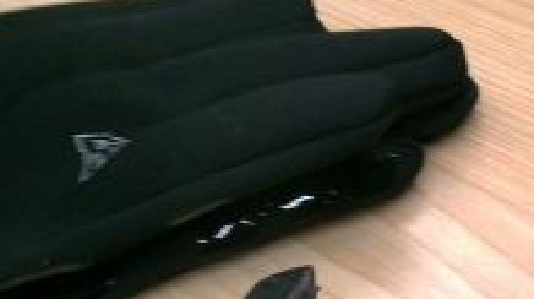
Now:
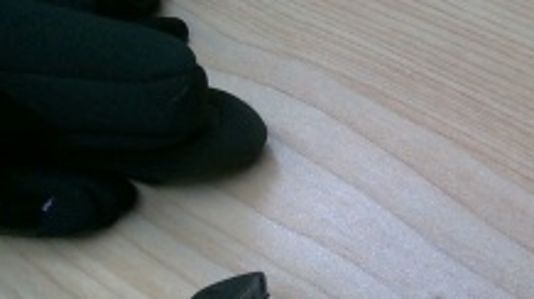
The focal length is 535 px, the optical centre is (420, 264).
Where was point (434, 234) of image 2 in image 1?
[474, 276]
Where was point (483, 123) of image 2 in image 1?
[517, 179]
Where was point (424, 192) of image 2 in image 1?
[465, 240]
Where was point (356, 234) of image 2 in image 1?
[406, 275]
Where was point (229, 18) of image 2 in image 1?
hidden
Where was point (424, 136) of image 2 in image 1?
[465, 190]
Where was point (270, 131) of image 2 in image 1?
hidden
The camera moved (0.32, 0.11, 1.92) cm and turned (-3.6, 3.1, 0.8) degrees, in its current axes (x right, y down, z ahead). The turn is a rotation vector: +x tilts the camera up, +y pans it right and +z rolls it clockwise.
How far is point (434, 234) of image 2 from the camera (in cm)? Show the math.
In image 1: (474, 276)
Lens distortion: small
Corrected for the turn = (474, 276) rotated by (3.6, -3.1, -0.8) degrees = (445, 242)
Shift in x = 445 - 434 = 11 px
Pixels from centre = 445 - 420 = 25 px
Depth = (focal length × move right - pixels from centre × move ahead) / shift = (535 × 0.32 - 25 × 1.92) / 11 = (171.2 - 48) / 11 = 123.2 / 11 = 11.2 cm
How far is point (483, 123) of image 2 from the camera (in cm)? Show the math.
In image 1: (517, 179)
Lens distortion: small
Corrected for the turn = (517, 179) rotated by (3.6, -3.1, -0.8) degrees = (487, 144)
Shift in y = 144 - 123 = 21 px
Pixels from centre = 144 - 264 = -120 px
Depth = (focal length × move down - pixels from centre × move ahead) / shift = (535 × 0.11 - (-120) × 1.92) / 21 = (58.85 - (-230.4)) / 21 = 289.25 / 21 = 13.8 cm
